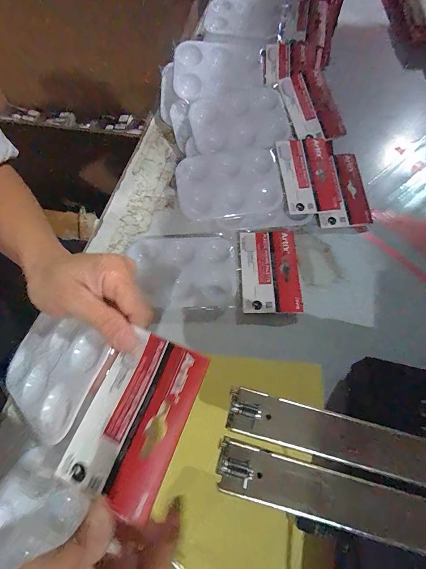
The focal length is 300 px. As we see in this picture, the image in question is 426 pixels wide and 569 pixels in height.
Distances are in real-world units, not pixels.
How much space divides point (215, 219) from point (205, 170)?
0.219ft

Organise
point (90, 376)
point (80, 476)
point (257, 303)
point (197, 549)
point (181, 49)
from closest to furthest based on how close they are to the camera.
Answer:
point (80, 476) < point (90, 376) < point (197, 549) < point (257, 303) < point (181, 49)

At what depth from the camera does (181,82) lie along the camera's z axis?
41.2 cm

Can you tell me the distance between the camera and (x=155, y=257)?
345 mm

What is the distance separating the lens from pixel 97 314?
0.20 meters

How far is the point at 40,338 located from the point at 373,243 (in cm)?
37.2

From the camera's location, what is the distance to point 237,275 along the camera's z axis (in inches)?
13.06

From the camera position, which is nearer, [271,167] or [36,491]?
[36,491]

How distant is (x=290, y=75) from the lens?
16.14 inches

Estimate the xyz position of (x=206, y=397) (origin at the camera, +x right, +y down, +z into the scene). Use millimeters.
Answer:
(-6, 109, 288)

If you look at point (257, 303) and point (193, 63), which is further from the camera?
point (193, 63)

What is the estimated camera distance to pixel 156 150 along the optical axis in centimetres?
42.9

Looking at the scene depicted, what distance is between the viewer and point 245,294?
325mm

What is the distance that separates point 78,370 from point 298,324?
213 mm

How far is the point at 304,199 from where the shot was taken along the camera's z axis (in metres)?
0.36

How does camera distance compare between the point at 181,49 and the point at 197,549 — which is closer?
the point at 197,549

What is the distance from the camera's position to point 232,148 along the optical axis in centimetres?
37.8

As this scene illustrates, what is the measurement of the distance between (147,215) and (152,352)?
0.23m

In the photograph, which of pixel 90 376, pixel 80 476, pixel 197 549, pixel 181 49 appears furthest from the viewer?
pixel 181 49

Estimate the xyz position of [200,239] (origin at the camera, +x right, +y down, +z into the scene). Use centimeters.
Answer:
(-1.5, -5.3, 35.4)

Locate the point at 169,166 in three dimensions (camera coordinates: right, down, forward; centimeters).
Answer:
(-6.0, -16.3, 41.2)

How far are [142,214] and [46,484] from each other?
0.29 meters

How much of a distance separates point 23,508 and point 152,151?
423 mm
